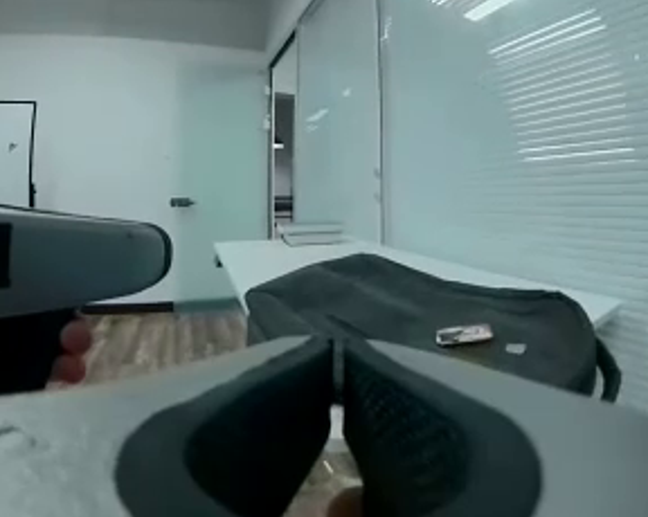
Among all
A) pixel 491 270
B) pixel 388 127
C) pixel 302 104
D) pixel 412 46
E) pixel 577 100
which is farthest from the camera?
pixel 302 104

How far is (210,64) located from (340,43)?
1837 millimetres

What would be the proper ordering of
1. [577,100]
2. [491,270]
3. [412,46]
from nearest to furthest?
[577,100]
[491,270]
[412,46]

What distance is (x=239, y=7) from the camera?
272.8cm

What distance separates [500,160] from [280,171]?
8.221 feet

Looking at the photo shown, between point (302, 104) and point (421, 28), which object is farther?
point (302, 104)

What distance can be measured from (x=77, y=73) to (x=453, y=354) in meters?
3.52

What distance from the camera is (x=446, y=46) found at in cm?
88.3

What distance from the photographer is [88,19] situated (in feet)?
7.48

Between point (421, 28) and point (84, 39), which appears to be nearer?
point (421, 28)

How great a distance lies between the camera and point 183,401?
0.243 feet

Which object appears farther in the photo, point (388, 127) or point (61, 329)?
point (388, 127)

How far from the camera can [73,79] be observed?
7.761 feet

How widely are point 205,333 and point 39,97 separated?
8.295 ft

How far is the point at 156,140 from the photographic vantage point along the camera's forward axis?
2.73m

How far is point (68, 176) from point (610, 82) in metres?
3.49

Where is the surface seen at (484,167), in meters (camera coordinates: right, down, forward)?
(0.441, -0.233, 0.847)

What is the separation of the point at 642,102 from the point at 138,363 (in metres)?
2.69

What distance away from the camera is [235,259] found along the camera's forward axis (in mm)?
1080

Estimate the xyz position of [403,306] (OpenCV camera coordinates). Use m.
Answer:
(0.120, 0.075, 0.519)

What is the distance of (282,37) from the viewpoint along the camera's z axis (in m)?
2.42

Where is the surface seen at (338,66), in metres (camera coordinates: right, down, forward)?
(0.072, -0.992, 1.573)

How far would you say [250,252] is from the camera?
1.21 meters
